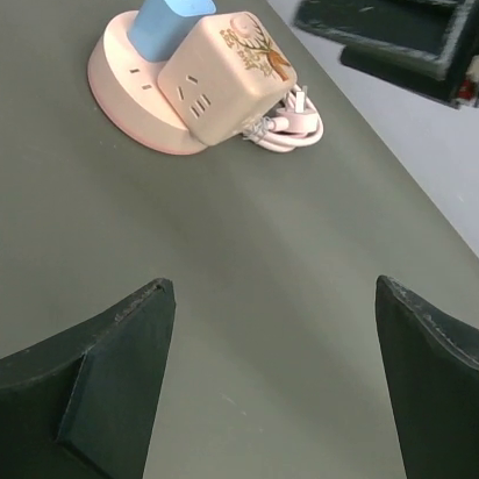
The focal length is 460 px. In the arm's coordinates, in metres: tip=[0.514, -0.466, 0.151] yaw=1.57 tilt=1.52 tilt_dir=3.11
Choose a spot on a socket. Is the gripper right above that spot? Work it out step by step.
Socket: pixel (122, 80)
Going straight down, the gripper lands at: (134, 382)
Offset right in the image ~ -0.055 m
Offset up in the image ~ 0.160 m
Image right, in the arm's axes = (cos(yaw), sin(yaw)) = (cos(1.57), sin(1.57)) = (0.001, 1.000)
Image up, in the arm's axes = (-sin(yaw), cos(yaw)) = (-1.000, 0.001)
Move = offset right * image right + offset up * image up = -0.055 * (0.001, 1.000) + 0.160 * (-1.000, 0.001) = (-0.160, -0.055) m
Target = tip + move = (0.514, -0.466) + (-0.160, -0.055) = (0.354, -0.521) m
Length of the move = sqrt((-0.160)**2 + (-0.055)**2) = 0.169 m
Lined up (within 0.02 m)? 0.169 >= 0.02, so no
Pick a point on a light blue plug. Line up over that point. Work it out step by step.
Light blue plug: pixel (177, 2)
Going straight down, the gripper lands at: (134, 382)
Offset right in the image ~ -0.045 m, after correcting for the viewing angle (in raw pixels, the point is right of the landing spot)
Offset up in the image ~ 0.195 m
Image right, in the arm's axes = (cos(yaw), sin(yaw)) = (cos(1.57), sin(1.57)) = (0.001, 1.000)
Image up, in the arm's axes = (-sin(yaw), cos(yaw)) = (-1.000, 0.001)
Move = offset right * image right + offset up * image up = -0.045 * (0.001, 1.000) + 0.195 * (-1.000, 0.001) = (-0.195, -0.045) m
Target = tip + move = (0.514, -0.466) + (-0.195, -0.045) = (0.319, -0.511) m
Length of the move = sqrt((-0.195)**2 + (-0.045)**2) = 0.200 m
Lined up before the move (within 0.02 m)? 0.200 >= 0.02, so no
